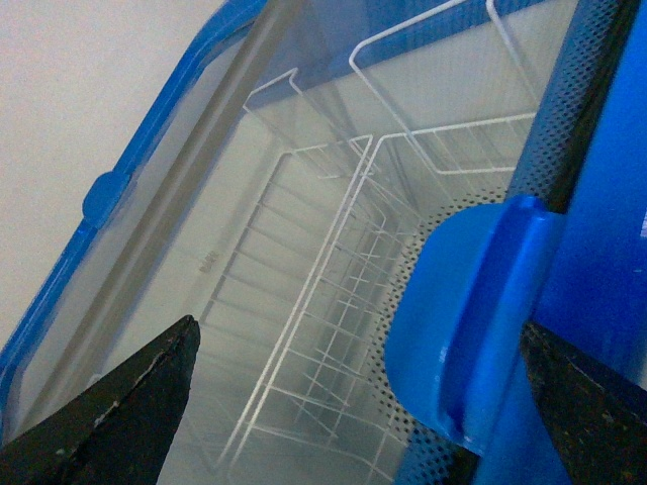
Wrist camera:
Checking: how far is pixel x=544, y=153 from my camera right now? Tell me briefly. Around 6.1 inches.
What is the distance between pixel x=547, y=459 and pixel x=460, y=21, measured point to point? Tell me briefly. Approximately 10.7 inches.
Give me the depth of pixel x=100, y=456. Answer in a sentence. Its depth is about 2.5 inches.
